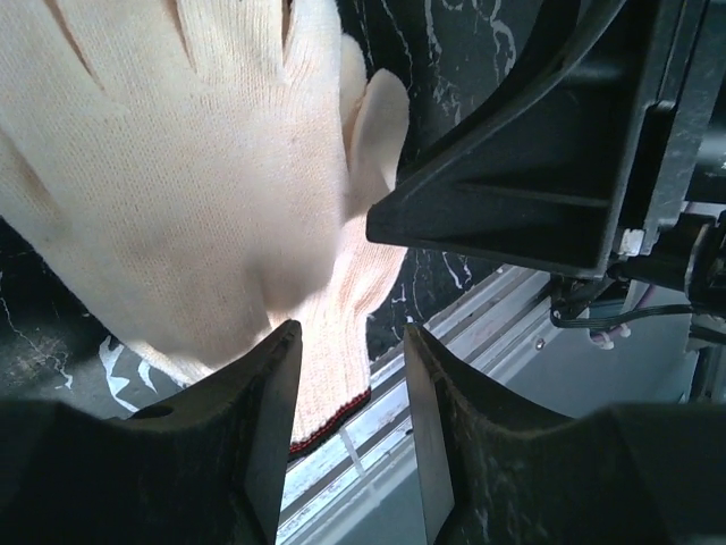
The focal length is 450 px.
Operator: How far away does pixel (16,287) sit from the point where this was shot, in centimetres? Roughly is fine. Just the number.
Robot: 13
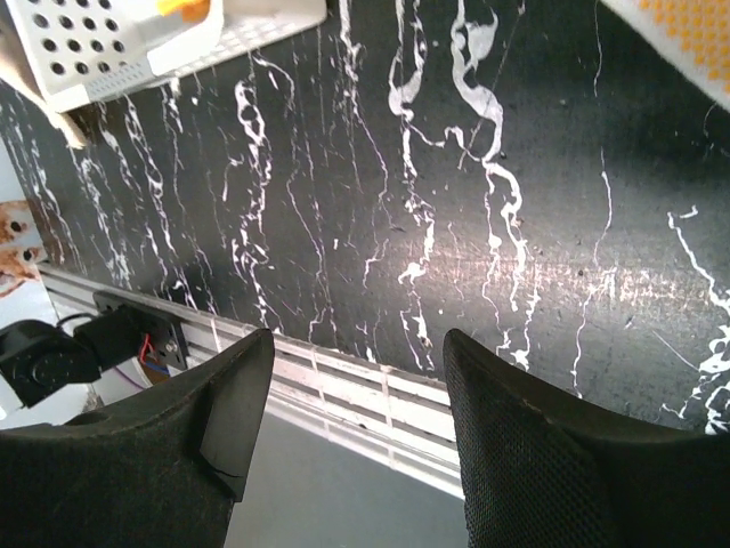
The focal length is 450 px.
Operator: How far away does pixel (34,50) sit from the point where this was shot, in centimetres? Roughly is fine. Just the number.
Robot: 30
